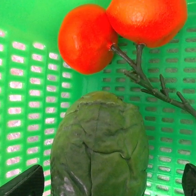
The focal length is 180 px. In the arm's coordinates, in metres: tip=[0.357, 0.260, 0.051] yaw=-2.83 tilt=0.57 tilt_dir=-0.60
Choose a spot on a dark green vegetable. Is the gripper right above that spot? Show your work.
Dark green vegetable: at (98, 158)
Spot straight below the gripper: (112, 173)
Error right in the picture: about -0.001 m
Error up in the picture: about 0.012 m
Picture right, in the arm's axes = (cos(yaw), sin(yaw)) = (cos(-2.83), sin(-2.83)) = (-0.952, -0.307)
Picture up, in the arm's axes = (-sin(yaw), cos(yaw)) = (0.307, -0.952)
Move = error right * picture right + error up * picture up = -0.001 * (-0.952, -0.307) + 0.012 * (0.307, -0.952) = (0.005, -0.011) m
Target = tip + move = (0.357, 0.260) + (0.005, -0.011) = (0.362, 0.249) m
Length of the move = sqrt(0.005^2 + (-0.011)^2) = 0.012 m
Lined up (within 0.02 m)? 0.012 < 0.02, so yes
